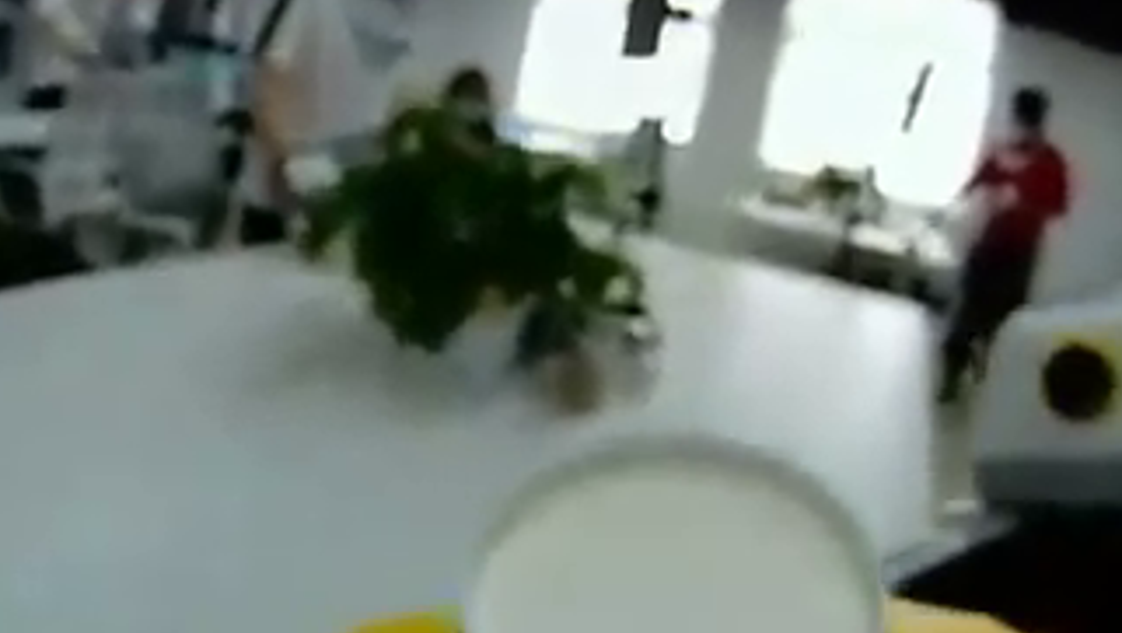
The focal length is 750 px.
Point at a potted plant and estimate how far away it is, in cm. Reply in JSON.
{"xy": [463, 225], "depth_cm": 74.2}
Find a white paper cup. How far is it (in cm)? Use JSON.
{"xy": [672, 606], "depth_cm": 9.1}
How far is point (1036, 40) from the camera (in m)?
4.566
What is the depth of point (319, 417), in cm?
70.2
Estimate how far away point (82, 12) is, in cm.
327.7
